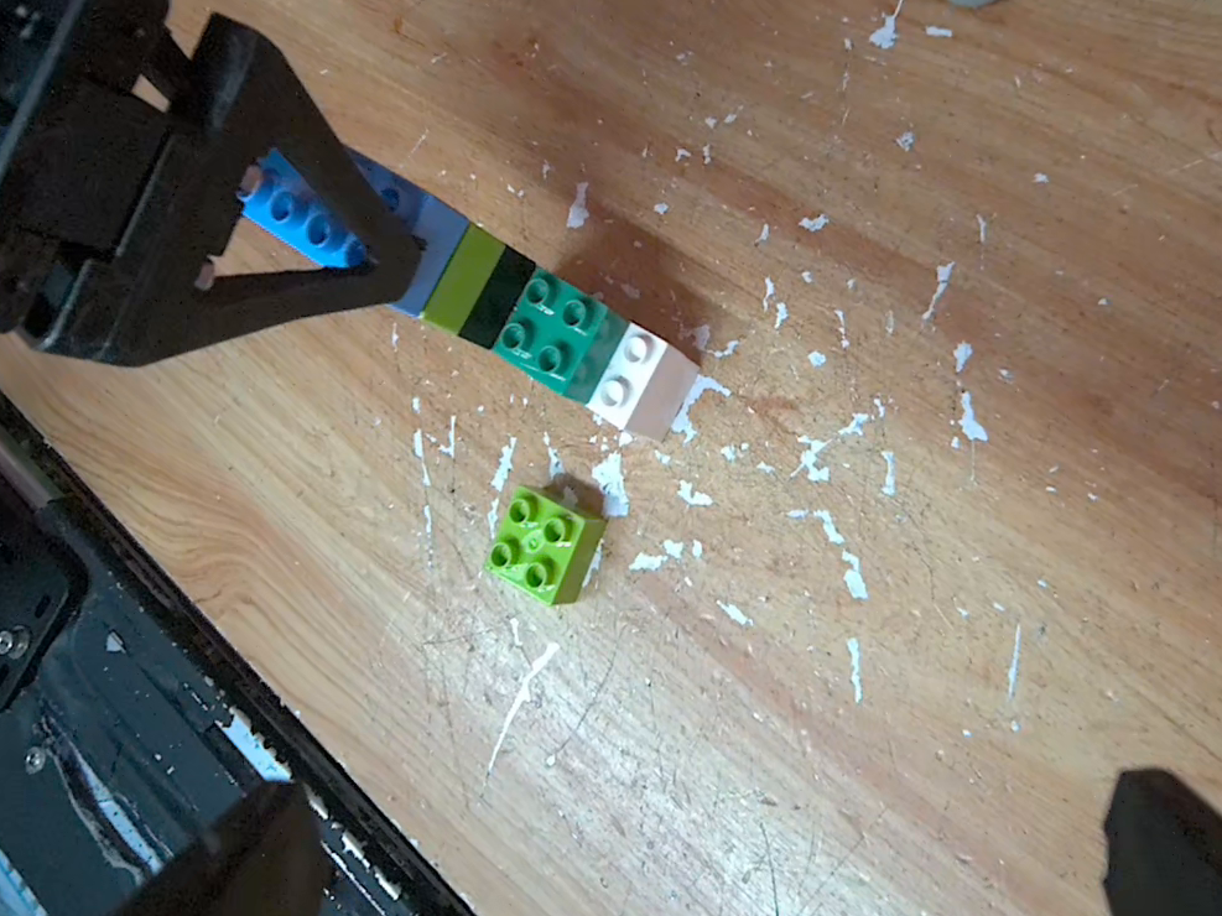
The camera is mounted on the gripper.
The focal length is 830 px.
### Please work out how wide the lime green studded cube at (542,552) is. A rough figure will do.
4 centimeters

